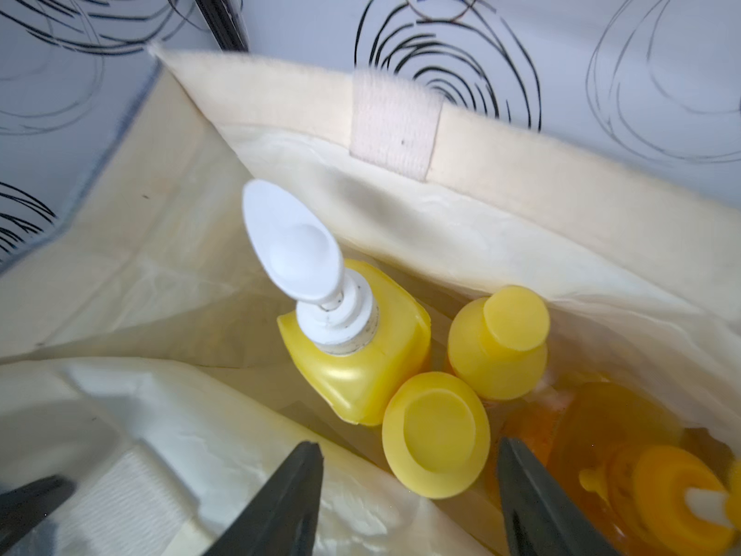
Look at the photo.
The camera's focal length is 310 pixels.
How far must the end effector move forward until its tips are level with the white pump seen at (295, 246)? 3.0 cm
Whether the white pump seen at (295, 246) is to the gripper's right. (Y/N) N
